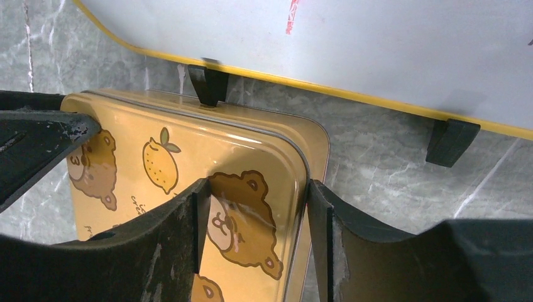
Measured only along the gripper's pointing direction, how far away from the fingertips is the gold tin @ x=169, y=141, in cm?
Answer:
roughly 2 centimeters
which way to nudge the arm for the gold tin @ x=169, y=141, left or right
Answer:
left
